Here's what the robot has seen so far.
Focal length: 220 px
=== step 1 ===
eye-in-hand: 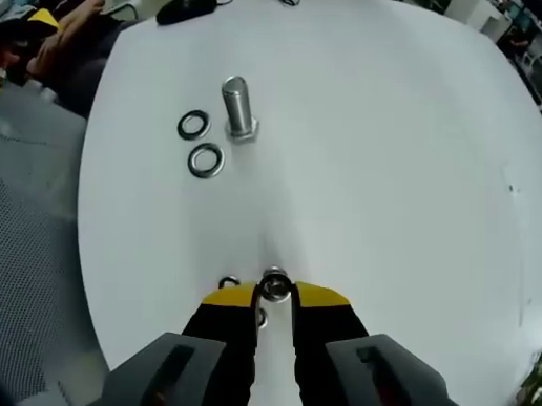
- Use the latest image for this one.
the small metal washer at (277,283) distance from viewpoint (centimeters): 12.2
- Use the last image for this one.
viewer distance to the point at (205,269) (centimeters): 17.8
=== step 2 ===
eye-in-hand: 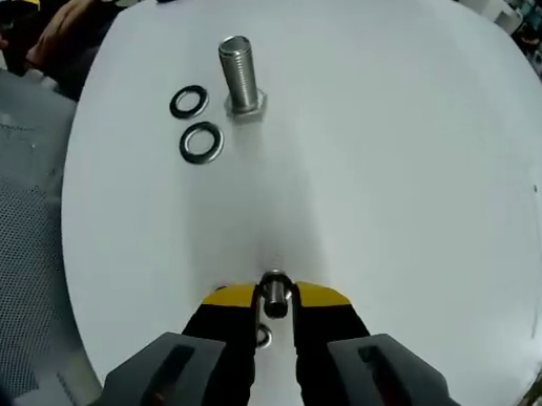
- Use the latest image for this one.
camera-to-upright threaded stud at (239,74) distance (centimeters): 11.7
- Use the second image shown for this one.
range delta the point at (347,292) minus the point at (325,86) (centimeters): -3.1
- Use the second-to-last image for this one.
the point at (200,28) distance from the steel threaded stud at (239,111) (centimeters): 23.4
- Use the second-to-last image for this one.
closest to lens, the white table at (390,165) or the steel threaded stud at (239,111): steel threaded stud
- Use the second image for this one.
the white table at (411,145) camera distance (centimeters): 15.8
